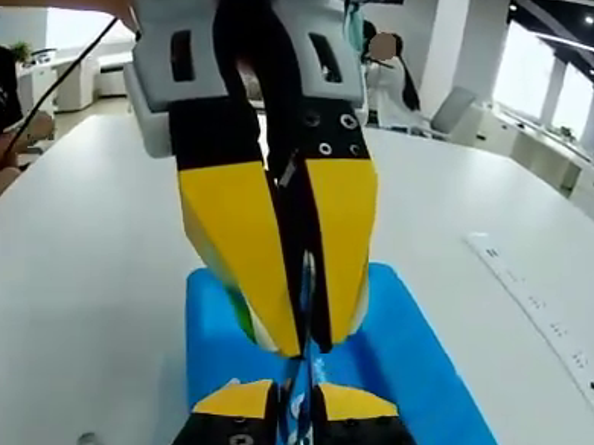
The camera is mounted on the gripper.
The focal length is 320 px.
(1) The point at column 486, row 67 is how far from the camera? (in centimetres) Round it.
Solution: About 337 centimetres
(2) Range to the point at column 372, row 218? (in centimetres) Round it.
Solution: About 8 centimetres
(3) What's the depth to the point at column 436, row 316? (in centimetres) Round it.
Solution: About 23 centimetres
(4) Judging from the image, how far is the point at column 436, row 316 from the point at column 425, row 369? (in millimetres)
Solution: About 99 millimetres
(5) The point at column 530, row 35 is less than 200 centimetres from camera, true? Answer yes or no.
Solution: No
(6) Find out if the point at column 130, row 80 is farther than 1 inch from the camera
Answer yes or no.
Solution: Yes
